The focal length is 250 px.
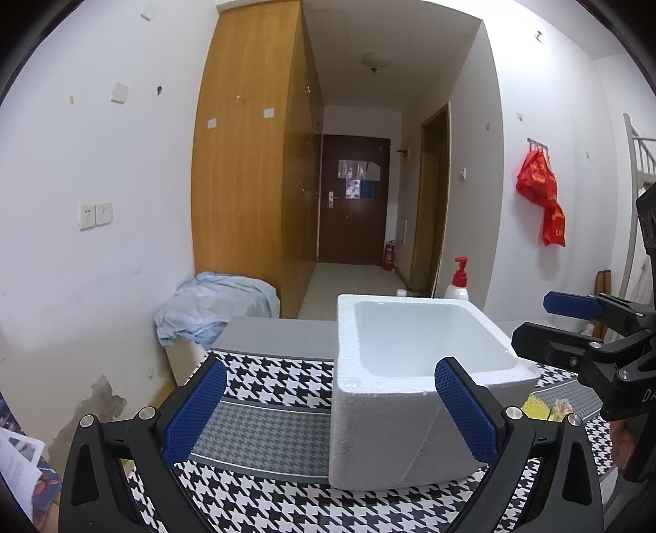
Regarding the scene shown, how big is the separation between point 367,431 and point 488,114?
6.068 ft

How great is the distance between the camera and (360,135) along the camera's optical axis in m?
3.370

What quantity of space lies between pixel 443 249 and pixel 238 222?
1670mm

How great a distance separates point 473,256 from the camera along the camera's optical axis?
1532 millimetres

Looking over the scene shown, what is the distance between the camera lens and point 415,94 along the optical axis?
2.418 meters

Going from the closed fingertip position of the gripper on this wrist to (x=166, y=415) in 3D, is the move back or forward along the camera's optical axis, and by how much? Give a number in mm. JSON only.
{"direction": "back", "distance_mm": 68}

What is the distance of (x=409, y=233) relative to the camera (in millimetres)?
3078

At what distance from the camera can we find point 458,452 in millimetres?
176

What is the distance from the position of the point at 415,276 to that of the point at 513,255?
165.6cm

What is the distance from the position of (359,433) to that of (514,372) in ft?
0.445

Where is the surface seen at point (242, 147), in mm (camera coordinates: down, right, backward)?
(-778, -493, -1218)

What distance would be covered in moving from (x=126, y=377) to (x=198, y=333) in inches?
17.22

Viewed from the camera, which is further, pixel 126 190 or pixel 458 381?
pixel 126 190

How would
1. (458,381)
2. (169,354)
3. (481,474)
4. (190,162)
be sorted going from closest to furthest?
(458,381)
(481,474)
(169,354)
(190,162)

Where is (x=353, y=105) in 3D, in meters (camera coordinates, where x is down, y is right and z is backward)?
(-2.767, 0.357, -3.154)

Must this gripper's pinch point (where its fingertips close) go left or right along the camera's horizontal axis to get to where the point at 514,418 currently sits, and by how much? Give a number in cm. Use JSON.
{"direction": "right", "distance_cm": 6.2}

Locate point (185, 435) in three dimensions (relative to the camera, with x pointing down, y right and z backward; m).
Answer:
(0.053, -0.050, -0.066)

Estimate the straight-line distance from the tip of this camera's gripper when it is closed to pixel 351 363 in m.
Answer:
0.057

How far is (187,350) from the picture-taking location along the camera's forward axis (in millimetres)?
1053

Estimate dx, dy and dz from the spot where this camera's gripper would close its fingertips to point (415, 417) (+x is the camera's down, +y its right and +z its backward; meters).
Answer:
(0.060, 0.062, -0.025)

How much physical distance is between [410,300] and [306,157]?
2139 mm

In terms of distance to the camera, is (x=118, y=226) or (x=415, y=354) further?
(x=118, y=226)

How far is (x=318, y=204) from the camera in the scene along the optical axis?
12.301ft

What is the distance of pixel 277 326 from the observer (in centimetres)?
55.8

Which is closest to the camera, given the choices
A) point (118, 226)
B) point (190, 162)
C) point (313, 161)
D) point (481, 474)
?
point (481, 474)

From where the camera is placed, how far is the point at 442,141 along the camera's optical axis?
2.166 metres

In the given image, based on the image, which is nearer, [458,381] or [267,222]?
[458,381]
